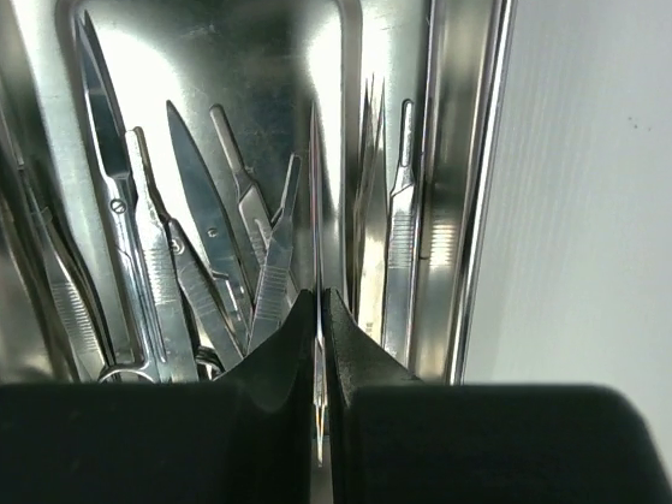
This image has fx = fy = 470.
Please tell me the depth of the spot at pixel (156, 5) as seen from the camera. Approx. 13.8 cm
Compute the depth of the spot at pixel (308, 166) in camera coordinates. Approx. 16.4 cm
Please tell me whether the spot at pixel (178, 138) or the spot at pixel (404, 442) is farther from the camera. The spot at pixel (178, 138)
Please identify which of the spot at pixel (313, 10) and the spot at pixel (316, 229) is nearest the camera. The spot at pixel (313, 10)
